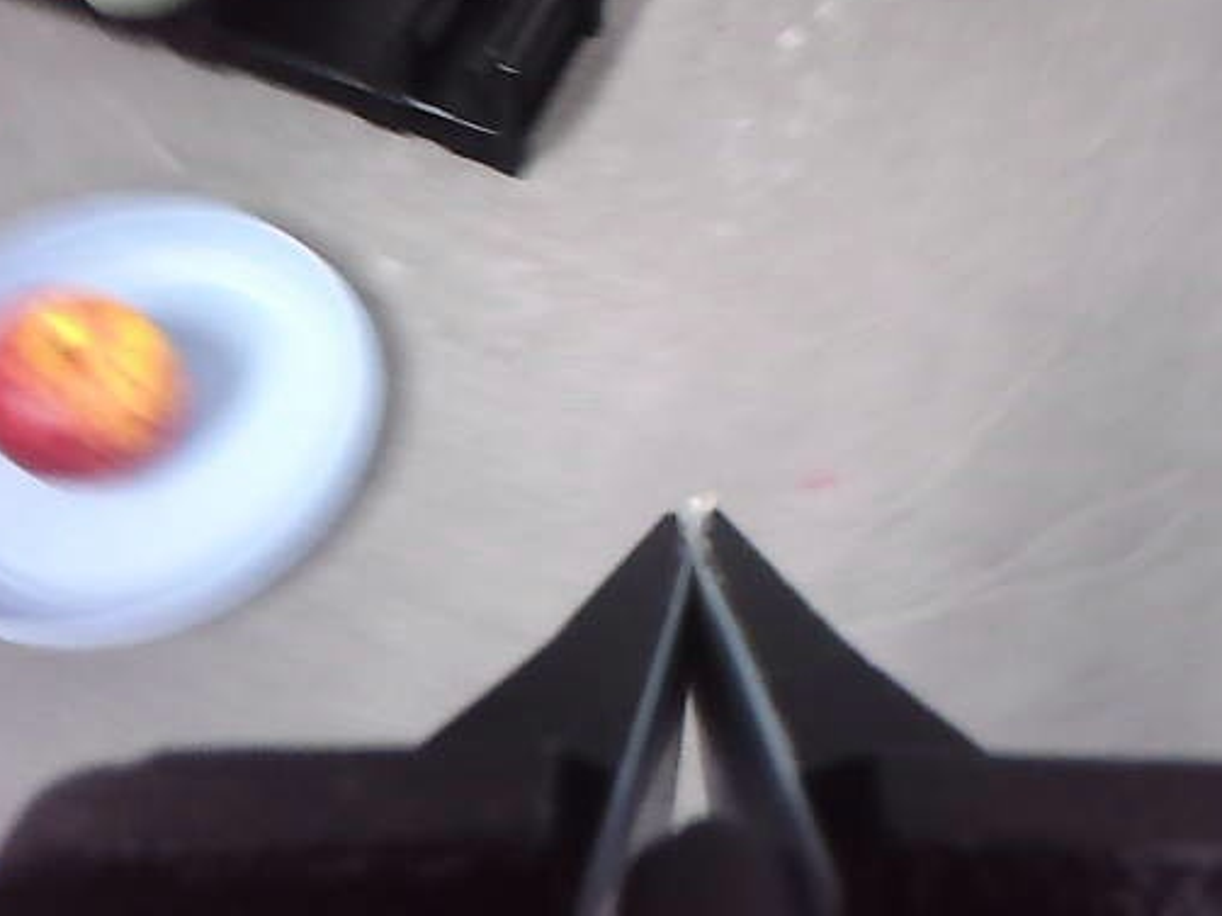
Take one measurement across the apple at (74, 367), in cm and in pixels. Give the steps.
True size ~ 7.2 cm
Endpoints: (74, 290), (74, 479)
Apparent size = 479 - 290 = 189 px
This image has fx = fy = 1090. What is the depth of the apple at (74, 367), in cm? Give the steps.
Depth = focal length * true size / apparent size = 1090 * 7.2 / 189 = 41.5 cm
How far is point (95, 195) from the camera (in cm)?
52.7
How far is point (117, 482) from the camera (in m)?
0.46
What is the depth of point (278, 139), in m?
0.56
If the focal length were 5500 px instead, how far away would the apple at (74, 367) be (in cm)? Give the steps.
Depth = focal length * true size / apparent size = 5500 * 7.2 / 189 = 209.5 cm
